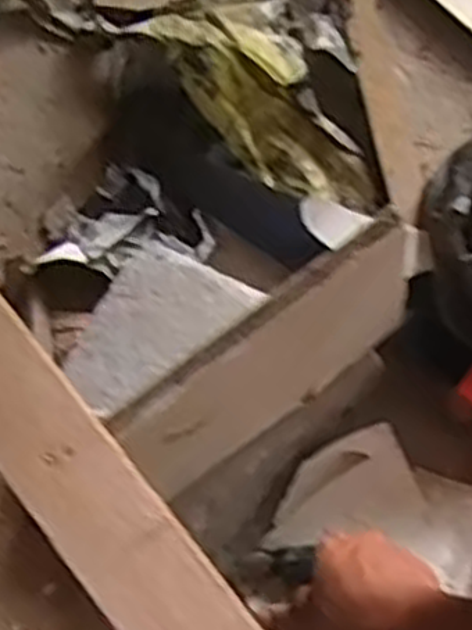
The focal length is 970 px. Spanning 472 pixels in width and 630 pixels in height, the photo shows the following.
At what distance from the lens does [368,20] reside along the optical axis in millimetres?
809

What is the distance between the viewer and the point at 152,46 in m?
0.757

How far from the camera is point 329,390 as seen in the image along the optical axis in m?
0.658

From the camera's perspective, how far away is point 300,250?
80.2cm

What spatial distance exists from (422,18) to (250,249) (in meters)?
0.238

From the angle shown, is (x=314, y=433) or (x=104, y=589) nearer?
(x=104, y=589)

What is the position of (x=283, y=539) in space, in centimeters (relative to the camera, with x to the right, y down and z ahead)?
(3.4, 16.2, 68.6)

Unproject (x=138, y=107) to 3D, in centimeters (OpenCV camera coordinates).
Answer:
(-7.5, -16.0, 78.3)

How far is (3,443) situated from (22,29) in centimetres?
46.7

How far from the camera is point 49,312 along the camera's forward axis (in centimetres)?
73.4

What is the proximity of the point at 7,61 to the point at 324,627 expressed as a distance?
1.772 ft

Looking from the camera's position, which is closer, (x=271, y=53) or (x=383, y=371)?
(x=383, y=371)

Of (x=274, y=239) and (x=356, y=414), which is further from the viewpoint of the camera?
(x=274, y=239)

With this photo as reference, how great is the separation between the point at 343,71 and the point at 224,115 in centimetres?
10.2

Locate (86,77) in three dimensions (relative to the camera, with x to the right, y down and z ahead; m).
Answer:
(-0.121, -0.193, 0.831)

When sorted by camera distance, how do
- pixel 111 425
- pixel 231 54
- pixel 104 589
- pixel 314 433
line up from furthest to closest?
pixel 231 54 → pixel 314 433 → pixel 111 425 → pixel 104 589

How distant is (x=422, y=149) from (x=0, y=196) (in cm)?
33.8

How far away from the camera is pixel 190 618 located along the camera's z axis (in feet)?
1.460

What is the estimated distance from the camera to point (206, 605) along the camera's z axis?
44.8cm

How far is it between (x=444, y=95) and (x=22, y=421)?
18.72 inches

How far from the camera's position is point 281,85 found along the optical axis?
76.0 cm

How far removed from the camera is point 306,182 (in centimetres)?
77.6

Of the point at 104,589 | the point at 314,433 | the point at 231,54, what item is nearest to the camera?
the point at 104,589
